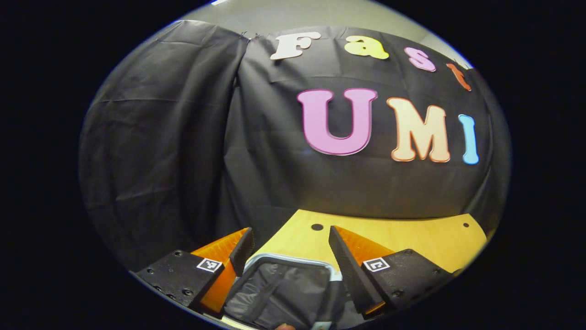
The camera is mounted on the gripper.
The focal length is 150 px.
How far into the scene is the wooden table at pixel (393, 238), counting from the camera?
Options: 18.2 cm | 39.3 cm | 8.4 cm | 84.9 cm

39.3 cm

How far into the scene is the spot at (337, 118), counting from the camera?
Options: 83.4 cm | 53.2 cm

53.2 cm

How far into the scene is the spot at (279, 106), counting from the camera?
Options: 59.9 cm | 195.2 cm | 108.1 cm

59.9 cm

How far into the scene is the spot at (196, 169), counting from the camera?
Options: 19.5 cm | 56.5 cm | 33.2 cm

56.5 cm

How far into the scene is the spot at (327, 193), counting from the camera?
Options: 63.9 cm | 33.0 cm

63.9 cm

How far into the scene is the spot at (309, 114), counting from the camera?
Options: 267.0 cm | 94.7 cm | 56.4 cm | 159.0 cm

56.4 cm

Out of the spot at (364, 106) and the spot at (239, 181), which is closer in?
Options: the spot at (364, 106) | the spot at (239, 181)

the spot at (364, 106)

